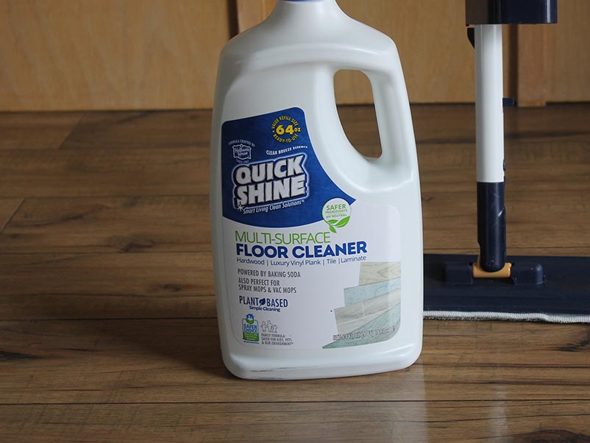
Q: How far from the mop head at 584,291 is the white plastic bottle at 313,199 in millimeters? Answer in a sentence.
A: That's roughly 257 mm.
Q: How far apart, point to point, are the bottle handle at 392,118 and the bottle label at 301,243 in millimeters? Tell me briefly.
A: Somewhere around 114 mm.
Q: How far into the scene is the bottle label at 301,243, counting from the camera in millimeters? Tell me briefly.
A: 1105 mm, roughly.
Q: Camera-to-white plastic bottle at 313,199 range in millimeters? Tell me briefly.
A: Maybe 1098 mm.
Q: Compare the depth of the mop head and the point at 562,182; which is closer to the camera? Tell me briefly.
A: The mop head, by the look of it.
Q: Depth to the bottle handle at 392,118, please. (Unit: millimeters) Tell me briefly.
A: 1114 mm, roughly.
